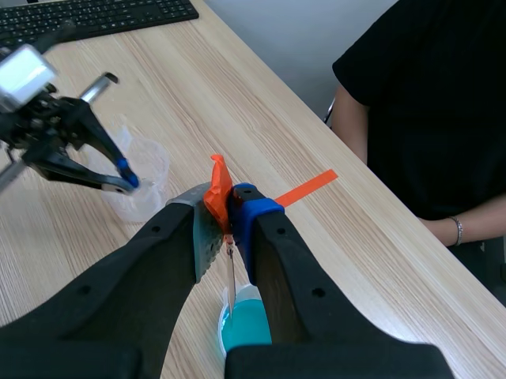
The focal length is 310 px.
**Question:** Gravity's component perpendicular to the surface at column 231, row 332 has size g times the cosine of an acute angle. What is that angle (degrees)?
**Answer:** 11

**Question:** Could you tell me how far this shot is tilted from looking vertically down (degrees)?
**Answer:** 33

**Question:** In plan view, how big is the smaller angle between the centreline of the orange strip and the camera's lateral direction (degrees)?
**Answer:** 34

